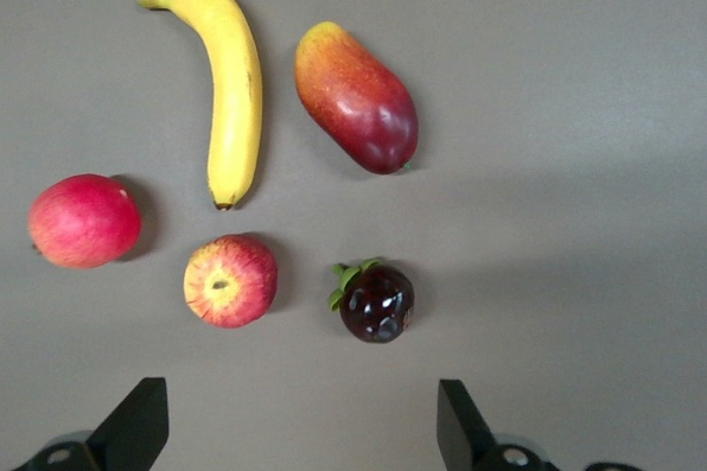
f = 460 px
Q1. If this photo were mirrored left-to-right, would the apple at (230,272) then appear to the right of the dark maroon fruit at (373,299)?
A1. yes

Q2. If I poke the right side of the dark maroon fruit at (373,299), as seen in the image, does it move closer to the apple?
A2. yes

